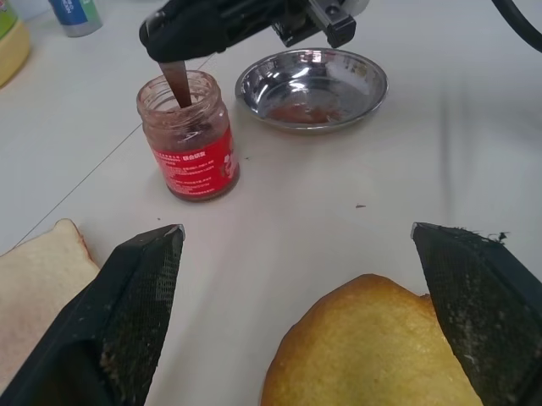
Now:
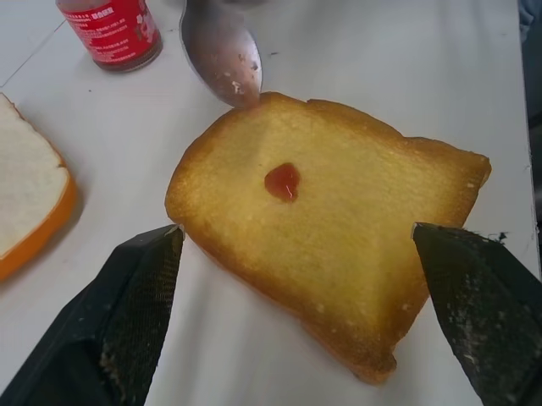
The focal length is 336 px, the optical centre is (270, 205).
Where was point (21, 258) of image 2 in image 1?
out of view
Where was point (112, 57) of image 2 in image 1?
[190, 190]
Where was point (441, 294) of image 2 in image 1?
on the gripper
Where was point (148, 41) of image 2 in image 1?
[229, 177]
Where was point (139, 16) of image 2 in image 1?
[227, 156]
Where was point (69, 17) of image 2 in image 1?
[158, 155]
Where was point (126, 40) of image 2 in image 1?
[209, 177]
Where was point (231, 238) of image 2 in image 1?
out of view
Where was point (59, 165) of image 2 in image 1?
hidden
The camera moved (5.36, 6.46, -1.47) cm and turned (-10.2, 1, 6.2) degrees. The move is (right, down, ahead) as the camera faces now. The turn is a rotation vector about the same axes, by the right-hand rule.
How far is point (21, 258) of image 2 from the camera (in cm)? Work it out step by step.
Match in image 1: out of view, so can't triangulate
Estimated depth: about 16.8 cm
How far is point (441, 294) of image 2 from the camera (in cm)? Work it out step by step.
Match in image 1: it moves with the camera, so can't triangulate
Estimated depth: about 8.4 cm
